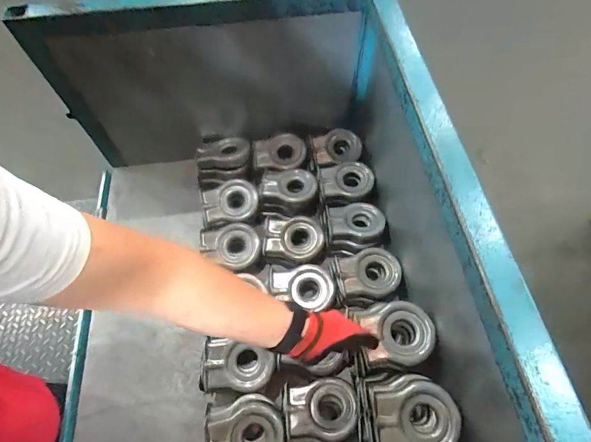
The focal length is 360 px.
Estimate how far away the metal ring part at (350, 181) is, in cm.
82.3
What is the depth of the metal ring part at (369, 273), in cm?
71.3
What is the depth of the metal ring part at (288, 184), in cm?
81.6
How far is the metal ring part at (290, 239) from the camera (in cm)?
75.5
